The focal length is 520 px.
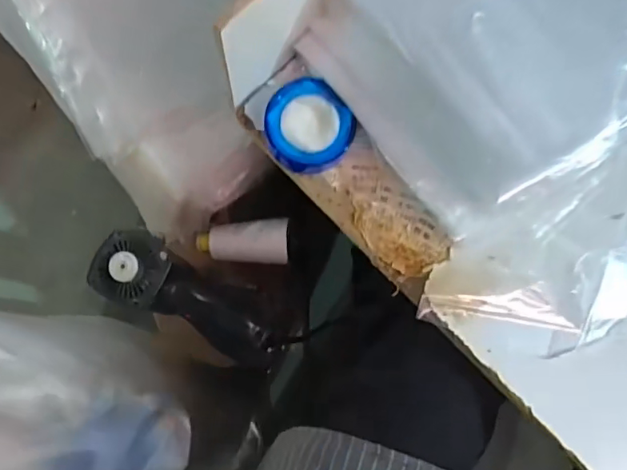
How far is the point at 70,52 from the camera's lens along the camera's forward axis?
593 millimetres

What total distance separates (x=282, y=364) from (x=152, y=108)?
46.6 cm

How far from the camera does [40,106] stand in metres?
0.923

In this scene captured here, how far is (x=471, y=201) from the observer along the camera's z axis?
388mm

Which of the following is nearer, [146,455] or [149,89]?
[146,455]

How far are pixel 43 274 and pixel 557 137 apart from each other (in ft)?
2.689

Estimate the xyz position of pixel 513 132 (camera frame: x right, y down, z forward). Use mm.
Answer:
(127, -66, 347)

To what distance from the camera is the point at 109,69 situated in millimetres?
577

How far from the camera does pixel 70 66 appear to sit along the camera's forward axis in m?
0.598

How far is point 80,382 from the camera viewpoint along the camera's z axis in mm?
500

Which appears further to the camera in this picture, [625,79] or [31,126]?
[31,126]

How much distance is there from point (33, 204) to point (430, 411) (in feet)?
2.503

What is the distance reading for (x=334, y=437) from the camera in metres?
0.422

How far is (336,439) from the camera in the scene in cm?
41.9

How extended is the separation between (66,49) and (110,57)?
6.4 centimetres

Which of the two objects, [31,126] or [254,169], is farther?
[31,126]

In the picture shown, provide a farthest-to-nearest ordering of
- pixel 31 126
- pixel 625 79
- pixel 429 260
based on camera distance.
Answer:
1. pixel 31 126
2. pixel 429 260
3. pixel 625 79

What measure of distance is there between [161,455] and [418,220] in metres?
0.293

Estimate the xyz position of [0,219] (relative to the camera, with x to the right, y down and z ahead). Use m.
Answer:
(-0.546, -0.027, 0.877)

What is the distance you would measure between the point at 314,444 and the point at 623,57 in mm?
353

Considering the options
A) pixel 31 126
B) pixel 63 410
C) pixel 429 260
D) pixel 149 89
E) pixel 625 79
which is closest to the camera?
pixel 625 79

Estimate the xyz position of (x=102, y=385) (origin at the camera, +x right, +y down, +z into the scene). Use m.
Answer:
(-0.197, 0.141, 0.477)

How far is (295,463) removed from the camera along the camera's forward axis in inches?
16.78
